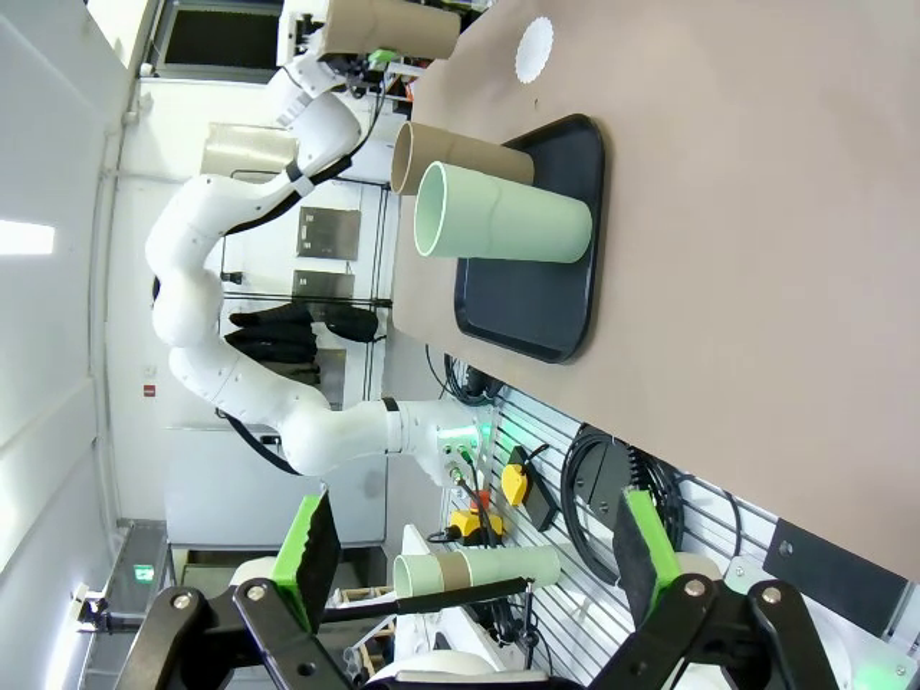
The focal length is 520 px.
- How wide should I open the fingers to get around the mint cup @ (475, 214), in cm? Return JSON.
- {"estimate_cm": 7.2}
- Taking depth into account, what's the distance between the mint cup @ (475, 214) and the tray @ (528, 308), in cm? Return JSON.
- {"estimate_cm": 19.8}
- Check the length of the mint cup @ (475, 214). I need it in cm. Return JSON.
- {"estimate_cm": 17.1}
